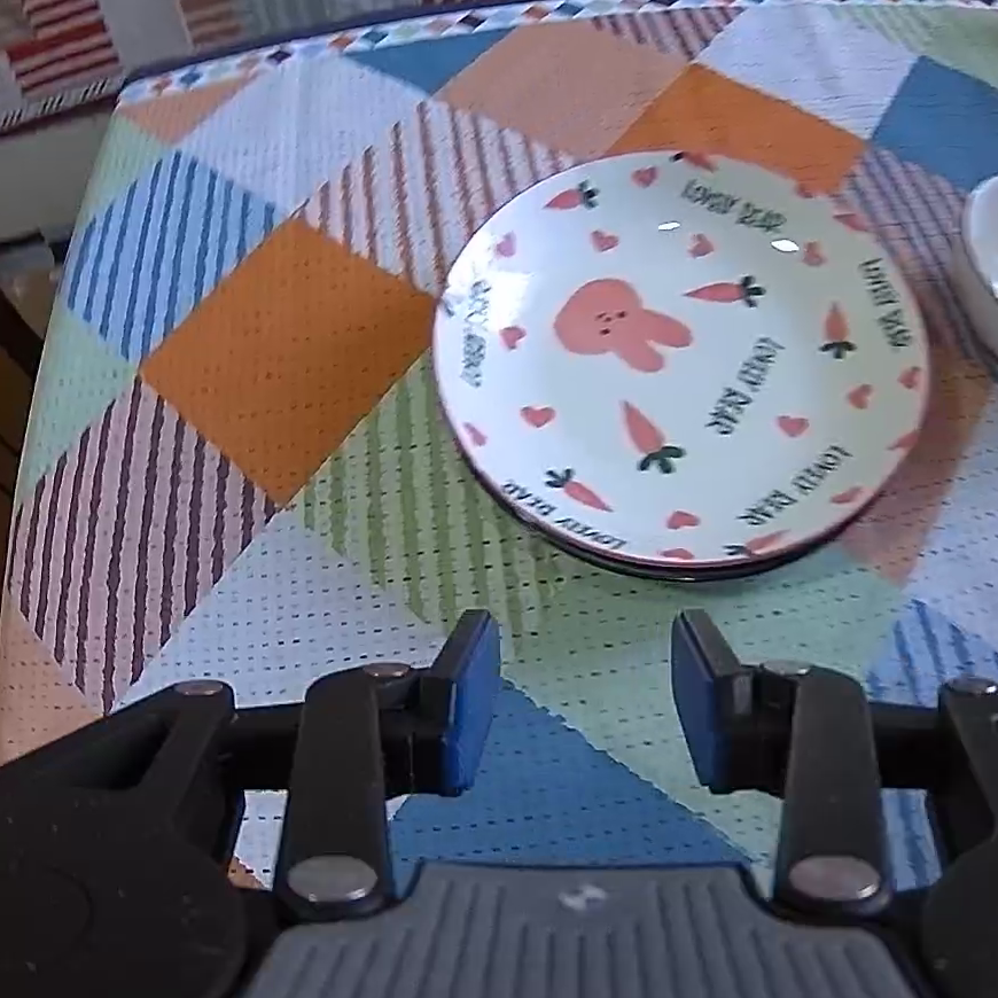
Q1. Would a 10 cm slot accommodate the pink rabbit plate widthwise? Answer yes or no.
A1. no

